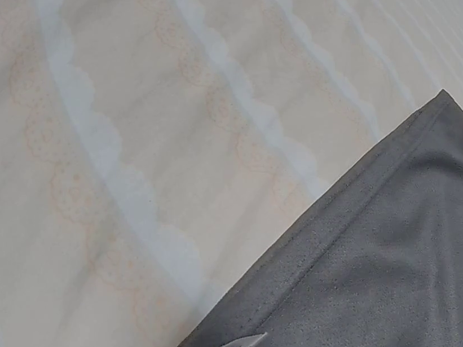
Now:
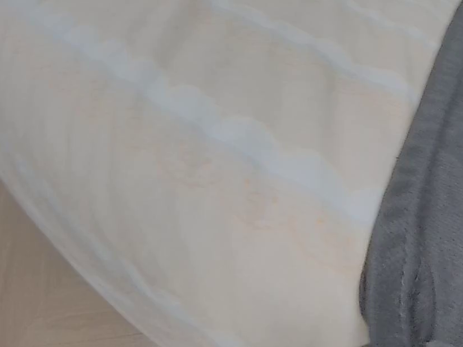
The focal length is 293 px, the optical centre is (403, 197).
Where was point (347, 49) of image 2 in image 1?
[158, 188]
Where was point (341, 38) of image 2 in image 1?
[166, 161]
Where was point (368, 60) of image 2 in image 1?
[178, 215]
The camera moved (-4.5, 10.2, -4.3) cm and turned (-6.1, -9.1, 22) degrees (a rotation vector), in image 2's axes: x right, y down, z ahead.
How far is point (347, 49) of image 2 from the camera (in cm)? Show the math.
Match in image 1: (158, 188)
Lens distortion: too large to triangulate
Depth ≈ 15.3 cm
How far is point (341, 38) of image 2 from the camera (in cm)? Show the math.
Match in image 1: (166, 161)
Lens distortion: too large to triangulate
Depth ≈ 15.8 cm
